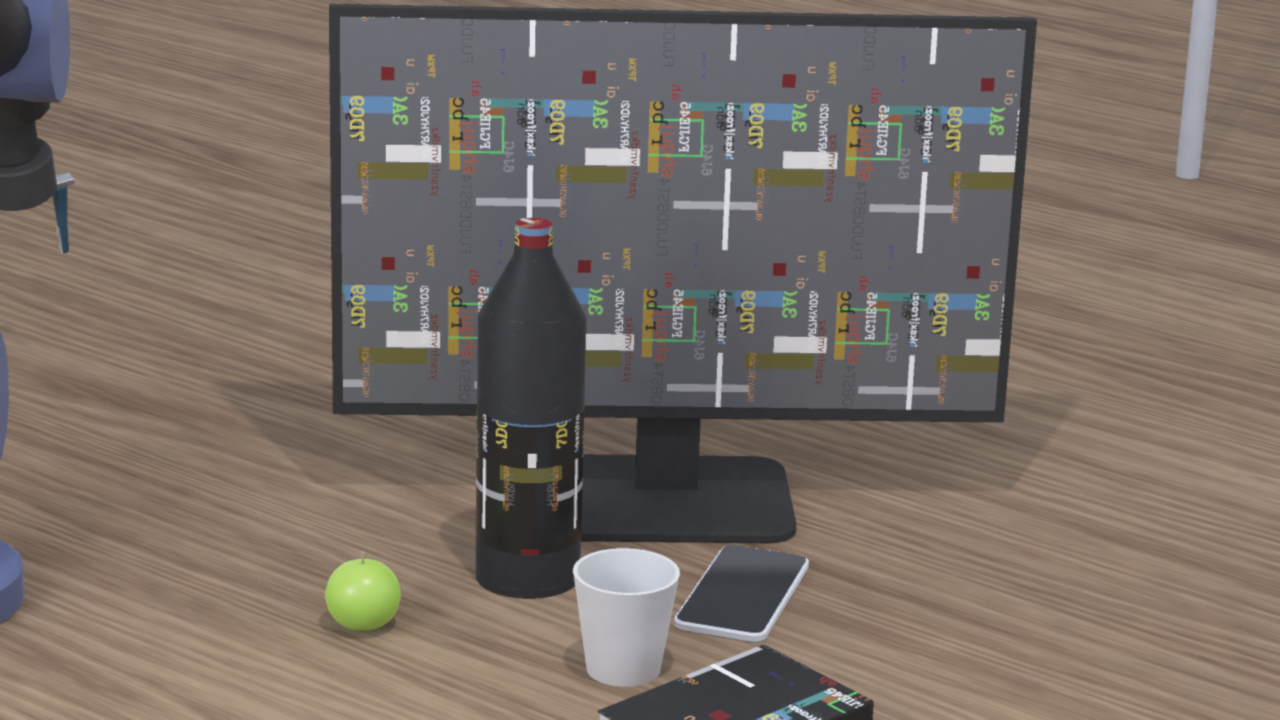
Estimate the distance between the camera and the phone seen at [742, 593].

2.37 m, roughly.

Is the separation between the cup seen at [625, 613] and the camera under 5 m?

yes

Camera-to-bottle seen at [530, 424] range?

I'd estimate 2.31 m.

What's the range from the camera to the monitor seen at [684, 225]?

It's 2.45 m away.

